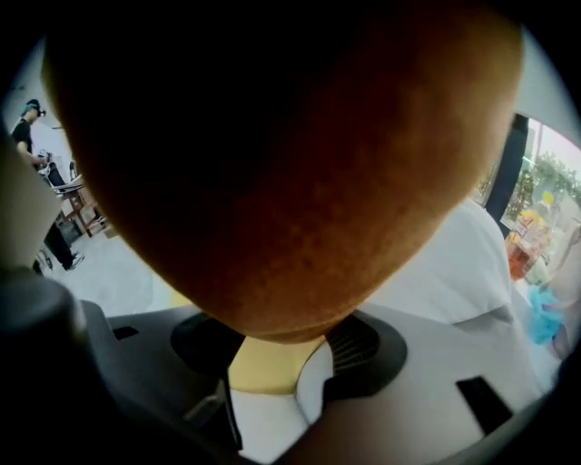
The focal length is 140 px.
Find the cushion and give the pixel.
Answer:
(271, 163)

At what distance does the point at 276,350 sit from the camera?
20.3cm
